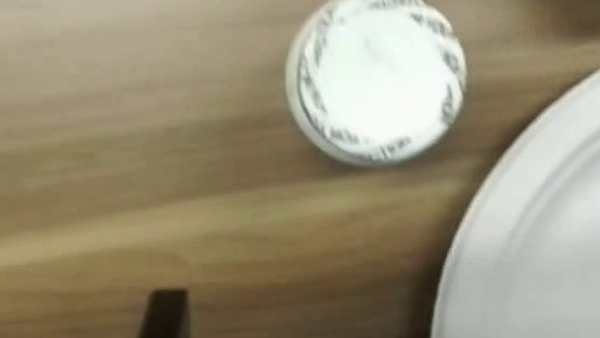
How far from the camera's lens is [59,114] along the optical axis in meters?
0.274

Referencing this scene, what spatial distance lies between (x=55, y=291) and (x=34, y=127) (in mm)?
59

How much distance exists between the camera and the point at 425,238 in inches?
10.97

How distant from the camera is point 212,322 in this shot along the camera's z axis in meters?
0.281

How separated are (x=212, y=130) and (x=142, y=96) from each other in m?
0.027

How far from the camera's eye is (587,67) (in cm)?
27.4

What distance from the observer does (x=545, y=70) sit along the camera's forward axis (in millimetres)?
274

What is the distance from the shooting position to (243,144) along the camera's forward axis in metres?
0.275

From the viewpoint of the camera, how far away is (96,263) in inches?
10.96

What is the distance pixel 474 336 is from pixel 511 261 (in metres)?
0.029

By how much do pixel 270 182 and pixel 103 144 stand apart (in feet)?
0.196

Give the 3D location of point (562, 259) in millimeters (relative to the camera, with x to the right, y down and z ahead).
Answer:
(90, 31, 278)

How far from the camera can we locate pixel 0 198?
27.6 cm

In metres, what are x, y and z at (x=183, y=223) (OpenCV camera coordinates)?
(-0.041, 0.019, 0.277)

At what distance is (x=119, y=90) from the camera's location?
27.3 cm

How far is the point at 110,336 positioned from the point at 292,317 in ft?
0.217

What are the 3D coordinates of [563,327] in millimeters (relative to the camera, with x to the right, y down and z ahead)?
(91, 55, 280)

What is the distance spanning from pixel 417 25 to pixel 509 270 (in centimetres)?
12.1
